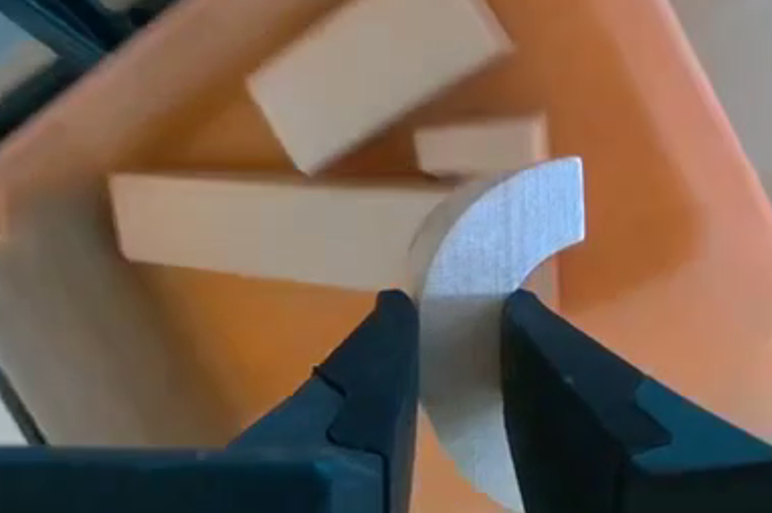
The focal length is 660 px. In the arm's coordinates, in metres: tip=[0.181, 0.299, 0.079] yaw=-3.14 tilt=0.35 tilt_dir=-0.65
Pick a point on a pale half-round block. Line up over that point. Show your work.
Pale half-round block: at (496, 243)
Where the gripper would land: (456, 330)
Gap right in the image: about 0.007 m
Gap up in the image: about 0.016 m
Image right, in the arm's axes = (cos(yaw), sin(yaw)) = (cos(-3.14), sin(-3.14)) = (-1.000, -0.002)
Image up, in the arm's axes = (-sin(yaw), cos(yaw)) = (0.002, -1.000)
Move = gap right * image right + gap up * image up = 0.007 * (-1.000, -0.002) + 0.016 * (0.002, -1.000) = (-0.007, -0.016) m
New position = tip + move = (0.181, 0.299) + (-0.007, -0.016) = (0.174, 0.283) m
Length of the move = sqrt((-0.007)^2 + (-0.016)^2) = 0.017 m
Lined up already (within 0.02 m)? 0.017 < 0.02, so yes
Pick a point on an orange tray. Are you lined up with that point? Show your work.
Orange tray: at (673, 150)
Where the gripper would land: (456, 330)
Gap right in the image: about 0.042 m
Gap up in the image: about 0.028 m
Image right, in the arm's axes = (cos(yaw), sin(yaw)) = (cos(-3.14), sin(-3.14)) = (-1.000, -0.002)
Image up, in the arm's axes = (-sin(yaw), cos(yaw)) = (0.002, -1.000)
Move = gap right * image right + gap up * image up = 0.042 * (-1.000, -0.002) + 0.028 * (0.002, -1.000) = (-0.042, -0.028) m
New position = tip + move = (0.181, 0.299) + (-0.042, -0.028) = (0.139, 0.271) m
Length of the move = sqrt((-0.042)^2 + (-0.028)^2) = 0.050 m
Lined up (within 0.02 m)? 0.050 >= 0.02, so no
